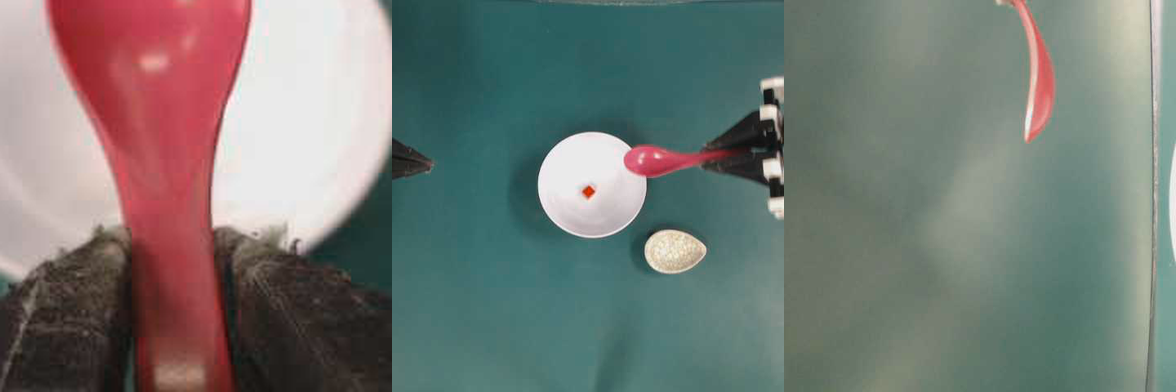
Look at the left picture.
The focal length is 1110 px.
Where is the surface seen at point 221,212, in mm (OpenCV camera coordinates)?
(8, 6, 367)

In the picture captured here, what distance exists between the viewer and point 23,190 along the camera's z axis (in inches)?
14.25

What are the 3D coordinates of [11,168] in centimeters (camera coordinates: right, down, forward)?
(-6.1, -0.9, 36.5)

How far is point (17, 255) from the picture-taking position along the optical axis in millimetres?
310

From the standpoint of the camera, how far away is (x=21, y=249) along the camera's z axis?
0.317 m

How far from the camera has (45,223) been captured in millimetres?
353

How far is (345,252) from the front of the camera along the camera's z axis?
0.378m

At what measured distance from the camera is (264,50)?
377 mm

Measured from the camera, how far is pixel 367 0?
333 millimetres

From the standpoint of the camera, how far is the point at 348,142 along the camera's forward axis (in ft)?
1.088

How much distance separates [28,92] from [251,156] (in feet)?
0.259

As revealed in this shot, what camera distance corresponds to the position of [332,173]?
1.081 ft

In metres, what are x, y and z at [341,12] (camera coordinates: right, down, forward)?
(0.044, -0.056, 0.344)
